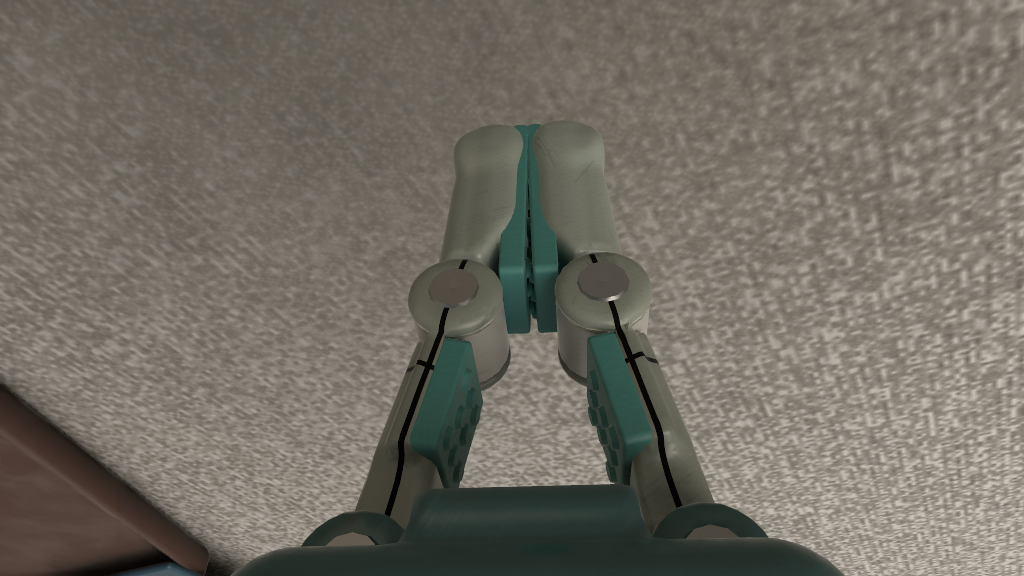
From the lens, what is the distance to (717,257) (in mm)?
344

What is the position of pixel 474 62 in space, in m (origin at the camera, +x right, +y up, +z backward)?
(-0.014, 0.084, -0.266)

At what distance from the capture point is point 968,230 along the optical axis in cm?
33.0

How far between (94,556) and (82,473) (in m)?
0.178

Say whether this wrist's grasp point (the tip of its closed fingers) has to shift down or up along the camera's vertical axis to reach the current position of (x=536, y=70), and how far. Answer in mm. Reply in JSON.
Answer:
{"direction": "up", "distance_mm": 67}

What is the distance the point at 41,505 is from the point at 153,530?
0.082 meters

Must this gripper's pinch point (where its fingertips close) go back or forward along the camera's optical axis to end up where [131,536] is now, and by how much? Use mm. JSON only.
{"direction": "forward", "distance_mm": 456}

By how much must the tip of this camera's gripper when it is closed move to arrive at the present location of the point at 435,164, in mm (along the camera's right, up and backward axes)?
(-36, 37, -183)

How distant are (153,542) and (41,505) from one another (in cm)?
8.5

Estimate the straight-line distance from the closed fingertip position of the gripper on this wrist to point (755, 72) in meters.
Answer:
0.186

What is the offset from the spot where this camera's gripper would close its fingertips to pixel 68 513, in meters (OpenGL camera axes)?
(-0.341, -0.187, -0.424)

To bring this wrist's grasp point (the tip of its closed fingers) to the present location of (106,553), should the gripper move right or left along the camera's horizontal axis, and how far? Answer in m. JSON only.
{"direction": "left", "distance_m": 0.346}

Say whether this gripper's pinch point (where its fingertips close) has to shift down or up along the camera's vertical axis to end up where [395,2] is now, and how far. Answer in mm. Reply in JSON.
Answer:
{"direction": "up", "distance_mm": 85}

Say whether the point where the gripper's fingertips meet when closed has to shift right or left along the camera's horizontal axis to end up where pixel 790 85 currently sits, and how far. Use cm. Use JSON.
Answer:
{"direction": "right", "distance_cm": 10.4}

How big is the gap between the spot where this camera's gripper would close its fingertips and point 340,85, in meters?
0.181

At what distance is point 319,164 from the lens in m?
0.303

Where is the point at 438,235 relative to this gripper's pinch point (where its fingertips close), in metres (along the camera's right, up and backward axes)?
(-0.038, 0.010, -0.215)

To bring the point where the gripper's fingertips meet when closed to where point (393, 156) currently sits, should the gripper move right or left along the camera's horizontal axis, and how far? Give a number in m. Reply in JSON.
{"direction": "left", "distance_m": 0.053}

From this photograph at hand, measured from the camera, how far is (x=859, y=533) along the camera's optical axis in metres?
0.588

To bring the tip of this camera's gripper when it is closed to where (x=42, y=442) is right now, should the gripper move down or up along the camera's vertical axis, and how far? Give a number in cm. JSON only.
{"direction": "down", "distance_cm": 11.3}
